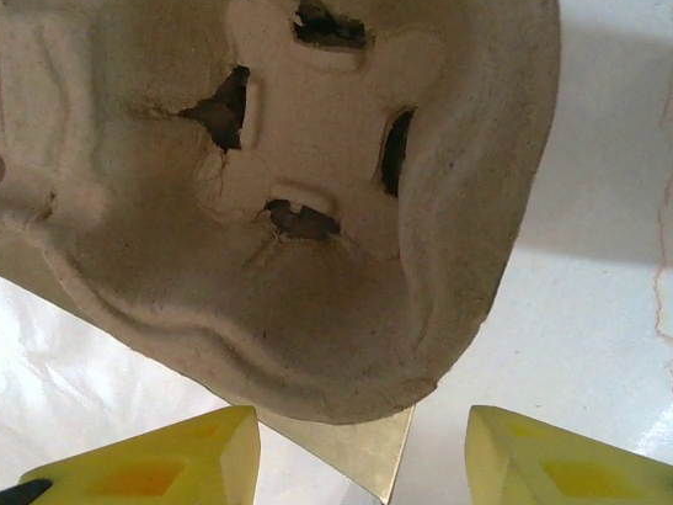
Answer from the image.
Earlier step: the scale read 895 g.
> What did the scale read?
The scale read 895 g.
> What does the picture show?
A brown moulded pulp cup carrier sits on a pale surface, with two yellow gripper fingers at the bottom edge of the view.
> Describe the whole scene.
A brown moulded pulp carrier with torn-looking slots fills much of the upper left, and a flat gold-coloured piece with a pointed corner shows beneath it. The surface around it is whitish, with a shiny, wrinkled area at the lower left and faint reddish-brown lines at the right. Two yellow gripper fingers with orange patches reach in from the bottom corners.
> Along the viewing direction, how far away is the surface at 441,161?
Around 7cm
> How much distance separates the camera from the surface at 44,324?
Around 21cm
